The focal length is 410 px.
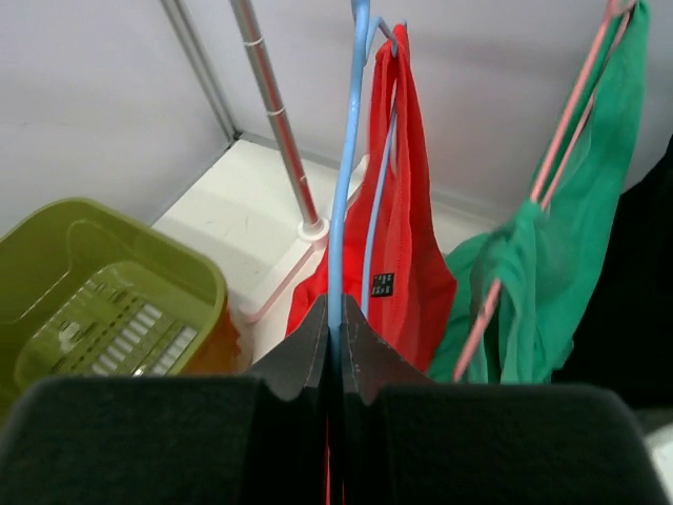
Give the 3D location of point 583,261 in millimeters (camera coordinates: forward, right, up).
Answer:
(409, 246, -3)

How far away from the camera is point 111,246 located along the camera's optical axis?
66.0cm

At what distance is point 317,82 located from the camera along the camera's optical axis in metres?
0.678

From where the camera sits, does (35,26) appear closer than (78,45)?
Yes

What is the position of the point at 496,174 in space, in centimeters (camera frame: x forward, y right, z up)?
(61.4, 23.9, 12.6)

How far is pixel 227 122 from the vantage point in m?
0.897

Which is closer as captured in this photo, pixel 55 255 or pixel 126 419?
pixel 126 419

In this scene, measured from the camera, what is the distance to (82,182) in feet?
2.295

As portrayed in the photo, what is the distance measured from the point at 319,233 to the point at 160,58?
43.7cm

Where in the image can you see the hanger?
[339, 210]

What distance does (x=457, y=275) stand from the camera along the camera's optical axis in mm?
517

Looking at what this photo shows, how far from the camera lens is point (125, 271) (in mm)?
686

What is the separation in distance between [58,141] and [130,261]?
217 millimetres

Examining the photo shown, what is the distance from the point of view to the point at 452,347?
0.454m

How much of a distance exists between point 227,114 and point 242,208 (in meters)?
0.259

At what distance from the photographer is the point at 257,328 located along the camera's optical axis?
0.610 metres

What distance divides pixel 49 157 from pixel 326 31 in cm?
47.3

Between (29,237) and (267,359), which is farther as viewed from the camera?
(29,237)
